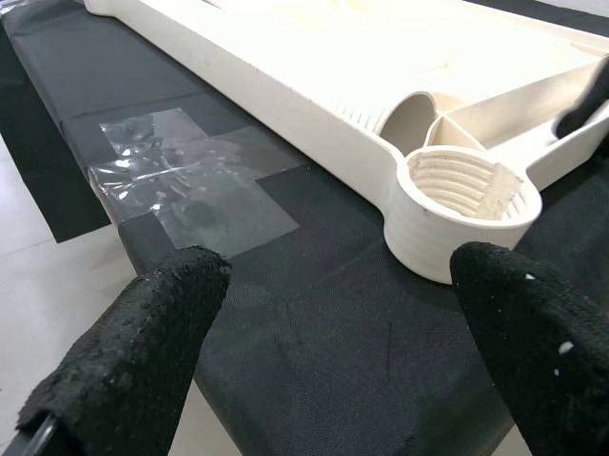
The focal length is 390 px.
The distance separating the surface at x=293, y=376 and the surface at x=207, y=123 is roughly 216 mm.
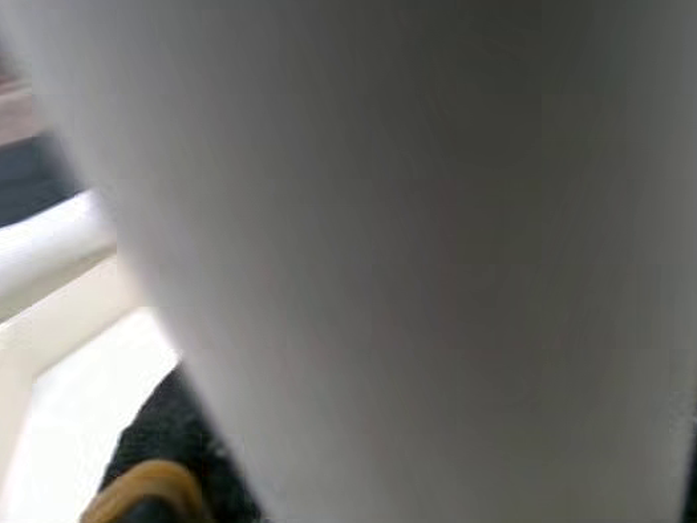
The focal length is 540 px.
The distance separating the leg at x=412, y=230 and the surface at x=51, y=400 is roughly 244 mm.
